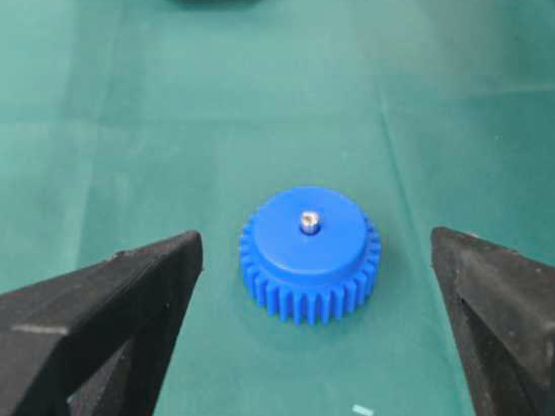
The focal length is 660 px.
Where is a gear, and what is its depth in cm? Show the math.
Position in the image: (309, 254)
Edge pixels: (239, 256), (379, 256)
Apparent span = 379 - 239 = 140 px
Actual span ≈ 8.7 cm
Distance from the camera = focal length × actual span / apparent span = 660 × 8.7 / 140 = 41.0 cm
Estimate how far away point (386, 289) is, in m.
0.422
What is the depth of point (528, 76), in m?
0.569
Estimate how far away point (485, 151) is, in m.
0.506
